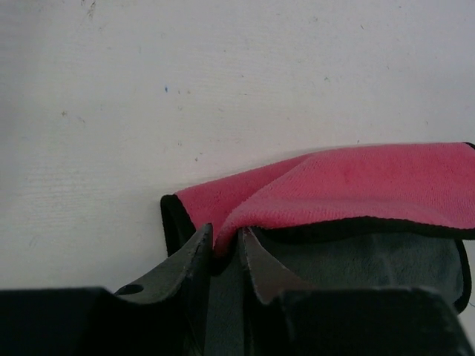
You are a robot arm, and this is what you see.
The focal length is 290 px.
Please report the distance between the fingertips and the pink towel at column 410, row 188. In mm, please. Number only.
165
